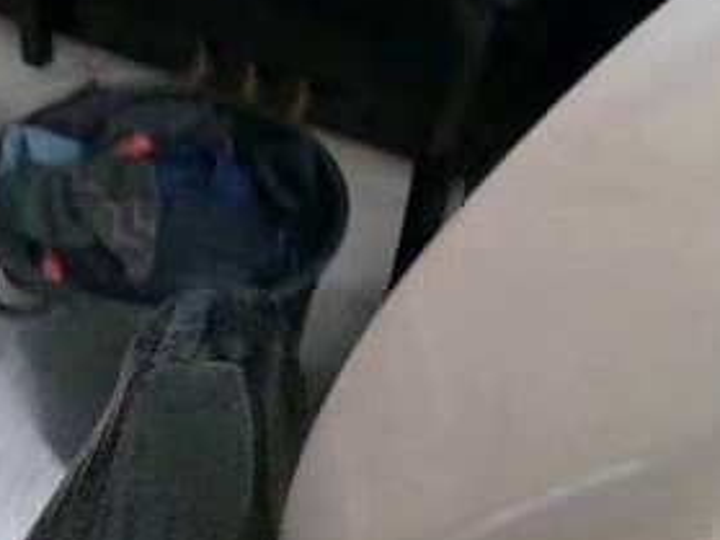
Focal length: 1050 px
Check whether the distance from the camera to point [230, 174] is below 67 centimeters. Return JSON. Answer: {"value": false}
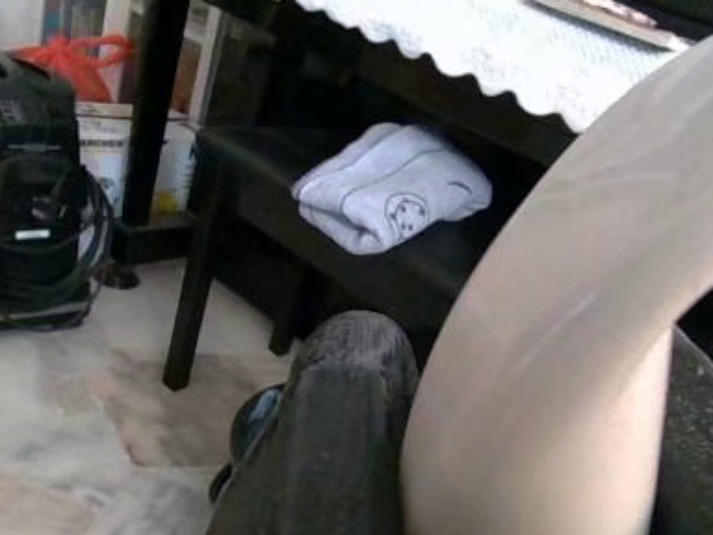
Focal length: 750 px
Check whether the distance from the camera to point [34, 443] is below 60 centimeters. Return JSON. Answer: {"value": false}
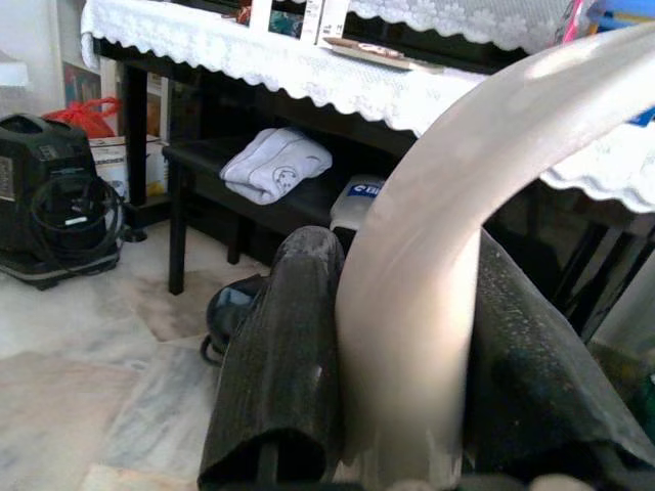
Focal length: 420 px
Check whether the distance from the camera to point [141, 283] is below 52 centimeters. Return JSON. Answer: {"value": false}
